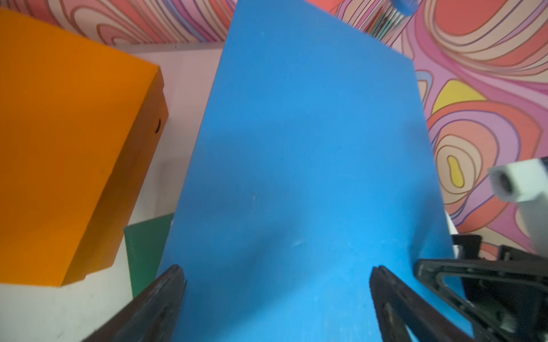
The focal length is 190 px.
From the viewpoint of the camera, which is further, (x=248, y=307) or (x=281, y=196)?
(x=281, y=196)

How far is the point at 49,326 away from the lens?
0.23 meters

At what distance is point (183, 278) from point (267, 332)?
2.09 inches

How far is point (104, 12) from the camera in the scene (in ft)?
1.10

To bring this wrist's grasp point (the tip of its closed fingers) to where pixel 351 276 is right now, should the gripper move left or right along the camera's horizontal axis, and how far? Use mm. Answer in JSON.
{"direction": "right", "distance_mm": 53}

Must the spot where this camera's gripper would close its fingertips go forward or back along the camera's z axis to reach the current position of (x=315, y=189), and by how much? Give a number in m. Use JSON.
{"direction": "forward", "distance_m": 0.046}

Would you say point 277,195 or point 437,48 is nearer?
point 277,195

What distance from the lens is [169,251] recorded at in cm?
10.3

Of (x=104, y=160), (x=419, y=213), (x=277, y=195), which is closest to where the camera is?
(x=277, y=195)

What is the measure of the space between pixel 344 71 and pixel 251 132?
118 millimetres

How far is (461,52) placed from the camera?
0.50 meters

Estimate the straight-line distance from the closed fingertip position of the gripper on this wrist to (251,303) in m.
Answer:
0.03

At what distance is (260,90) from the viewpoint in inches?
5.92

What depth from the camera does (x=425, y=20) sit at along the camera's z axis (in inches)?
21.39

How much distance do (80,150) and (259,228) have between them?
220mm

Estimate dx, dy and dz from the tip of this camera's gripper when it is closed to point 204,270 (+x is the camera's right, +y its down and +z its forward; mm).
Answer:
(-38, 1, 9)

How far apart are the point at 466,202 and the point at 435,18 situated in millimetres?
499

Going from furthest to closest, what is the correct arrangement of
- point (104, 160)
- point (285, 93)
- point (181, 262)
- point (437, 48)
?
point (437, 48) > point (104, 160) > point (285, 93) > point (181, 262)

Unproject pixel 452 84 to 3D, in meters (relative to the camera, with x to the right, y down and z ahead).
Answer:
(0.499, -0.220, 0.534)

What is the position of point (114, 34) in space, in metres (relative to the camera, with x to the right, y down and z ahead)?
(-0.306, -0.241, 0.367)

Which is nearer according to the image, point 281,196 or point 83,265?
point 281,196

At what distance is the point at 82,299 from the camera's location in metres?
0.25

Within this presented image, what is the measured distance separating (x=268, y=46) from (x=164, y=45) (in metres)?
0.37

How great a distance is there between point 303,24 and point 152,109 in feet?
0.76

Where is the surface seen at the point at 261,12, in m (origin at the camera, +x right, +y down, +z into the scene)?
(-0.011, -0.129, 0.169)

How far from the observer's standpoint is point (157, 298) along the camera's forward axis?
2.99 inches

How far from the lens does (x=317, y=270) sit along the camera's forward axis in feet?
0.40
